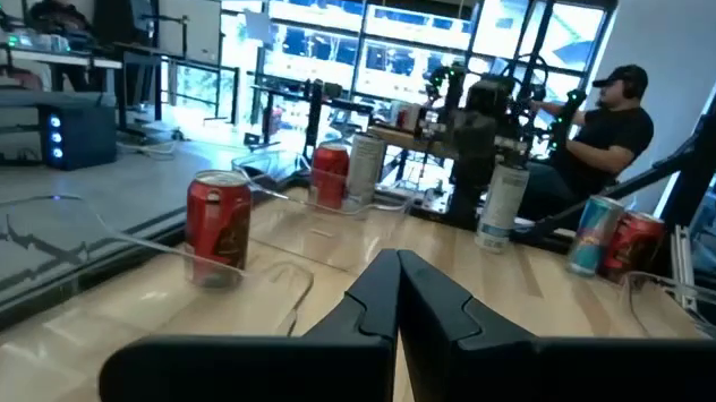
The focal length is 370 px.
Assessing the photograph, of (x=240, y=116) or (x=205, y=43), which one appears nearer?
(x=205, y=43)

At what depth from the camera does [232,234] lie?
1.284 ft

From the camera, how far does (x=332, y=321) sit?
0.064 metres

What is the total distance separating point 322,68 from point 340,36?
347mm

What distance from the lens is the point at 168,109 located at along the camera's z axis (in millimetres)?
4128

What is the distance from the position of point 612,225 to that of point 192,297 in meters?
0.591

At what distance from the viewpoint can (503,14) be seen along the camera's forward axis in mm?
3130

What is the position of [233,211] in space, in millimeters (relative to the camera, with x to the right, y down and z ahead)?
(-129, 11, 383)

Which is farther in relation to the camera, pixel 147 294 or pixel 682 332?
pixel 682 332

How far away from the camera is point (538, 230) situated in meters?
0.645

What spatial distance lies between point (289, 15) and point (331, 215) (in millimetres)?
3672

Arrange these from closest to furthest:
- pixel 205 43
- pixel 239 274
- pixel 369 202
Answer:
1. pixel 239 274
2. pixel 369 202
3. pixel 205 43

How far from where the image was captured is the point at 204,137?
3576mm

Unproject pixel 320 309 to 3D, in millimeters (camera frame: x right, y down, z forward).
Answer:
(-36, 102, 344)

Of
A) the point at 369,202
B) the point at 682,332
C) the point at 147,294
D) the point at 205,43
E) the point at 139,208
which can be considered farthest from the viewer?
the point at 205,43

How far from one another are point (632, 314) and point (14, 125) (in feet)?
12.497

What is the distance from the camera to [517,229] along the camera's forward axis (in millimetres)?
631

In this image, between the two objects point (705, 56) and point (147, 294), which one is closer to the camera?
point (147, 294)

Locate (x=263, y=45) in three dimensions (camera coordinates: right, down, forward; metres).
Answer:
(-0.964, -1.583, 3.749)

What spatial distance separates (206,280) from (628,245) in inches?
23.94

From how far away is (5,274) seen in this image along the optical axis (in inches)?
12.22

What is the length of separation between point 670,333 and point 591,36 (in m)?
3.395

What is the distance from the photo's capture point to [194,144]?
3344 mm
